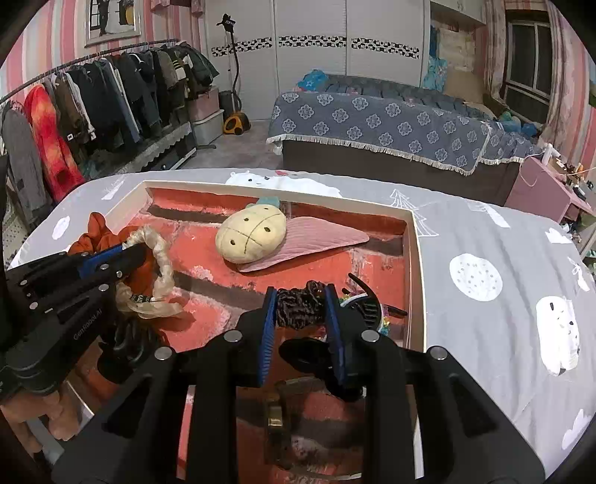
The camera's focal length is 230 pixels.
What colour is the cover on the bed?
Blue with white patterns
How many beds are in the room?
One
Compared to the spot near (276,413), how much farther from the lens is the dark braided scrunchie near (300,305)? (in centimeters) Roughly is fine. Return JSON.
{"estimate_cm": 4}
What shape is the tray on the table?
Rectangular
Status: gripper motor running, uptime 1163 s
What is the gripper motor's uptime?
The gripper motor's uptime is 1163 s.
